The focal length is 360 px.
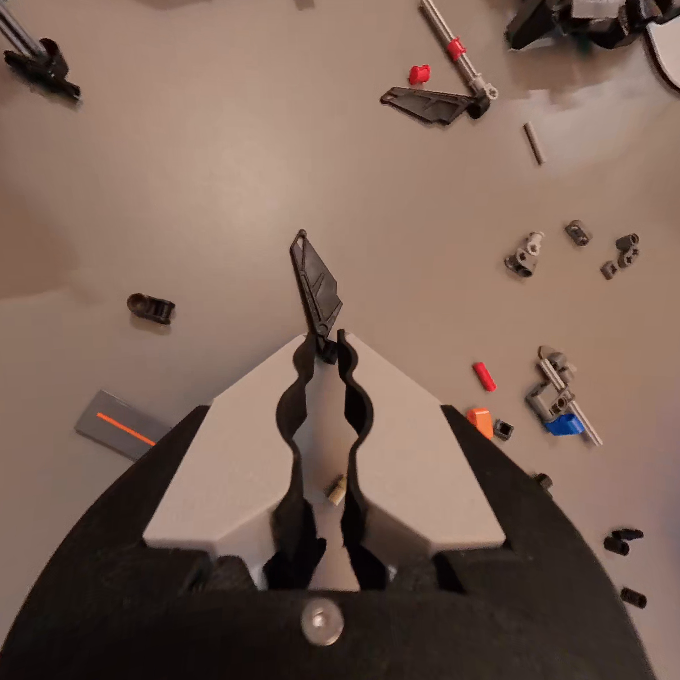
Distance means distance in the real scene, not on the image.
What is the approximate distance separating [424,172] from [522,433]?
0.462 feet

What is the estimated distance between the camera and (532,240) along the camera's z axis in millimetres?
198

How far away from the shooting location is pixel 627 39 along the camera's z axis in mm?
224

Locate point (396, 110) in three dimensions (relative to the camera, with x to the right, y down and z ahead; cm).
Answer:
(2.7, -11.2, 19.2)

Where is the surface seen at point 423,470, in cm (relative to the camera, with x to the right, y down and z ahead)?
(1.8, 2.8, 7.5)

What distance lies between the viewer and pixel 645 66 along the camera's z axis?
261 mm

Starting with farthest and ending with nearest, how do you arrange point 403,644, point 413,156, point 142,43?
point 413,156, point 142,43, point 403,644

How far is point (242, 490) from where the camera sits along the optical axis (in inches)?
2.70

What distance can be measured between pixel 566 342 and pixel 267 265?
0.541 feet

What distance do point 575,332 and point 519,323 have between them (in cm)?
3.8

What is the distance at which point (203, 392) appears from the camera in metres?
0.140

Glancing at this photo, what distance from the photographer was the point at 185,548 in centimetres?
5.9

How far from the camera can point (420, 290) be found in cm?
18.0

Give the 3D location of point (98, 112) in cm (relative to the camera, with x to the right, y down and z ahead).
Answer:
(-9.4, -8.7, 14.6)

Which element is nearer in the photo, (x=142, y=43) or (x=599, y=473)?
(x=142, y=43)

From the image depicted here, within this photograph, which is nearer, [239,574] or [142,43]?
[239,574]

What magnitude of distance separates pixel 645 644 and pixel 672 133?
12.26 inches

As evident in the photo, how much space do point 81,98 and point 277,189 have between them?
0.079m

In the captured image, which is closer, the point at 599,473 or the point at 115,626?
the point at 115,626

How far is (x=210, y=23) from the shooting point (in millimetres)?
167

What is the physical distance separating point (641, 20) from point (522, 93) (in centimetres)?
6.4

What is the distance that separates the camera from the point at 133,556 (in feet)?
0.185

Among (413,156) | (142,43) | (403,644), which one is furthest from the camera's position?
(413,156)
